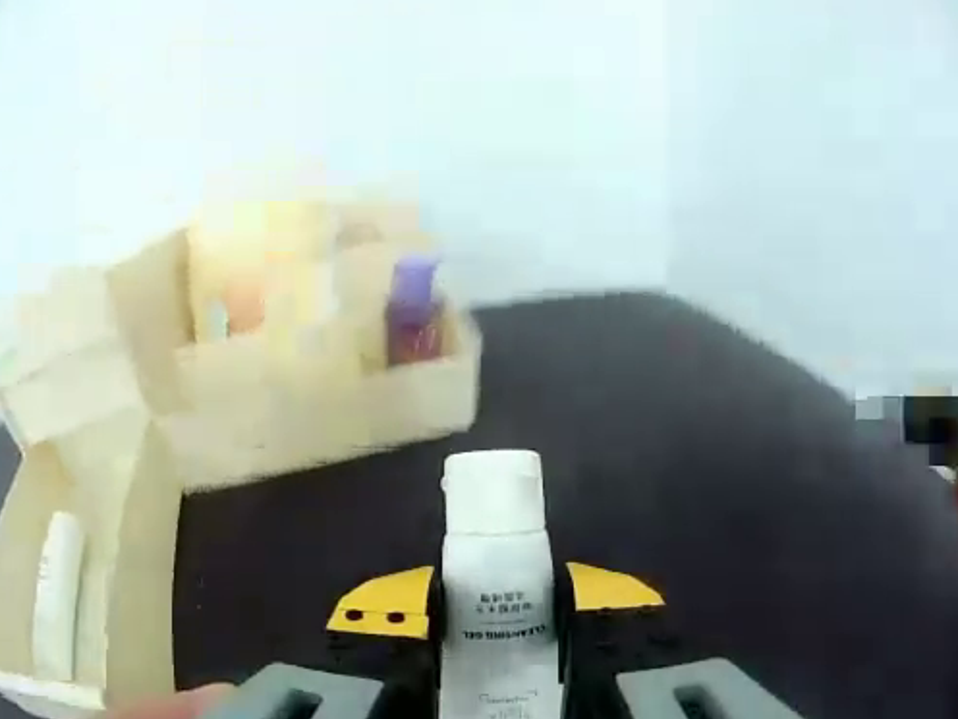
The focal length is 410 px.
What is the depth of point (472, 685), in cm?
9.3
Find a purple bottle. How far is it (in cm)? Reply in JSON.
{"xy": [414, 310], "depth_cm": 25.7}
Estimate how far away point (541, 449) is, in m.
0.28
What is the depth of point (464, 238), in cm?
43.7
